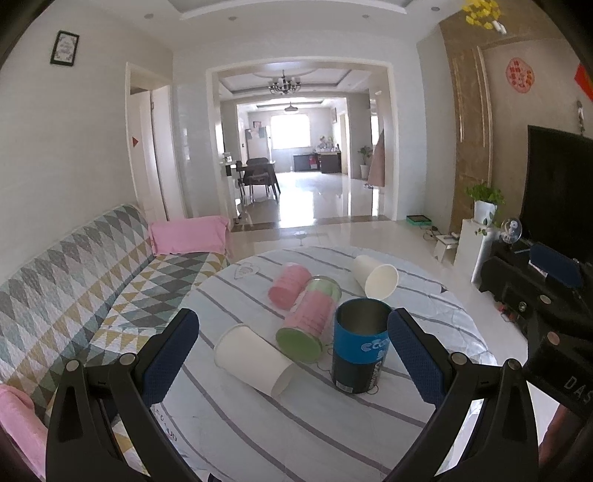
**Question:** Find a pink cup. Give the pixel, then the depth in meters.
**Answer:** (289, 286), 0.4 m

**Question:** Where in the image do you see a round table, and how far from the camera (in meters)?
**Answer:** (297, 438), 0.2 m

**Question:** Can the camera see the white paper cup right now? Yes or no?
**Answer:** Yes

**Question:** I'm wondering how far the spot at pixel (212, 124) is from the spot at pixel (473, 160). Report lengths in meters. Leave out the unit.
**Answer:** 2.7

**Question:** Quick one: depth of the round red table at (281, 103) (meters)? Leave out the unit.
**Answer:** Not found

